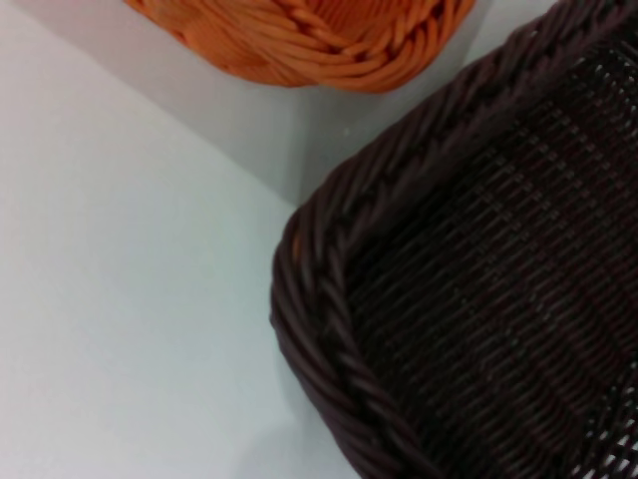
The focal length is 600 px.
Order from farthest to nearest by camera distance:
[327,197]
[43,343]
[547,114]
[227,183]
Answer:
1. [547,114]
2. [227,183]
3. [43,343]
4. [327,197]

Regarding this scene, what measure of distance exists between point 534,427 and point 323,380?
164mm

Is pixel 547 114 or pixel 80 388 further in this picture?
pixel 547 114

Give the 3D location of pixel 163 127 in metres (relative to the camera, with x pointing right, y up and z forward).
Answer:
(-0.063, 0.044, 0.235)

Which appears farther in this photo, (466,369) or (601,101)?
(601,101)

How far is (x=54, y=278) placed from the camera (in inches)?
8.40

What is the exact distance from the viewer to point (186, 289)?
0.23 metres

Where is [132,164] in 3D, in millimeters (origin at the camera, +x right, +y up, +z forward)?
(-73, 29, 229)

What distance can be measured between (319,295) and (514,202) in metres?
0.17

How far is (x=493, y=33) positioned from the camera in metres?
0.30

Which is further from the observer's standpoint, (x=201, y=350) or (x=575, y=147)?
(x=575, y=147)

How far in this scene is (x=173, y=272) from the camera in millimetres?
229

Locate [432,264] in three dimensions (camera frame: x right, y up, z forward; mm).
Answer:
(46, -10, 260)

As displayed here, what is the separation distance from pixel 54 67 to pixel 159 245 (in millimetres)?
75

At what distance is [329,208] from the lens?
146mm

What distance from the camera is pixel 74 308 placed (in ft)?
0.70

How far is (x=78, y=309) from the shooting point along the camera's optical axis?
215 mm

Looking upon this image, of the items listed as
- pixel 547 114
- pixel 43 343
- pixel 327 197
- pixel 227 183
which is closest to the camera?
pixel 327 197

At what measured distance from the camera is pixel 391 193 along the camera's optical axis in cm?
15.3

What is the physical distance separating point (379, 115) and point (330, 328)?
0.16 meters

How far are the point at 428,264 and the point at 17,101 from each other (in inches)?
6.71

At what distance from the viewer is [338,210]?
0.15 meters

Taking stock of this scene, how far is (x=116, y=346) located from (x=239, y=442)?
0.191ft
